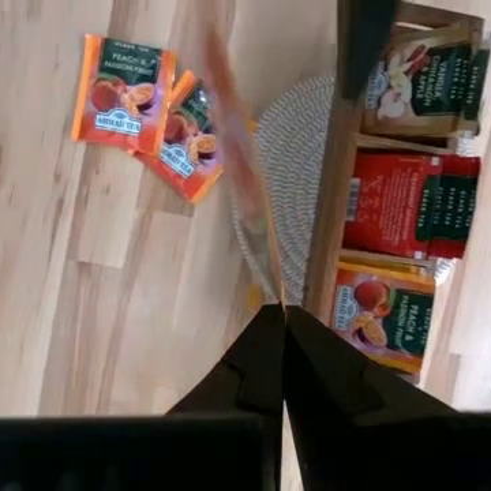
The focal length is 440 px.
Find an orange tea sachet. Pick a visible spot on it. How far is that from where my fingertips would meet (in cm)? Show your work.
Where the fingertips would meet: pixel (288, 321), depth ≈ 10.9 cm
Orange tea sachet: pixel (126, 79), depth ≈ 32.0 cm
Ahead = object depth - fingertip depth = 32.0 - 10.9 = 21.1 cm
Right of the fingertips ≈ -9.7 cm
Down from the fingertips ≈ -13.9 cm
Distance = sqrt(ahead^2 + right^2 + down^2) = sqrt(21.1^2 + (-9.7)^2 + (-13.9)^2) = 27.1 cm
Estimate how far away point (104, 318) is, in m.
0.342
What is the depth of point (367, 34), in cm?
8.5
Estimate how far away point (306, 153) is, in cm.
33.8
